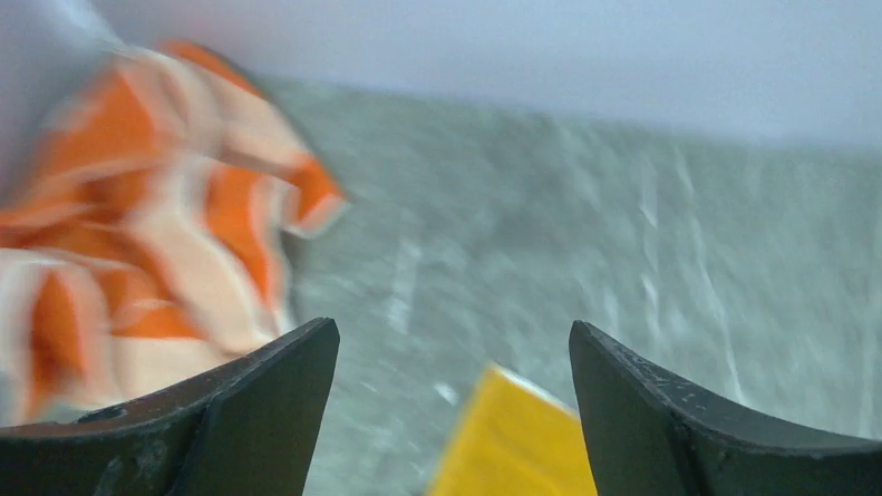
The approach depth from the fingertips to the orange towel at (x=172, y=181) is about 18.6 cm.
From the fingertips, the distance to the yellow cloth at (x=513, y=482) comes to 28.3 cm.
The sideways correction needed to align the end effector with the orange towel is 21.2 cm to the left.
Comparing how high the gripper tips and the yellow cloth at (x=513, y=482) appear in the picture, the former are higher.
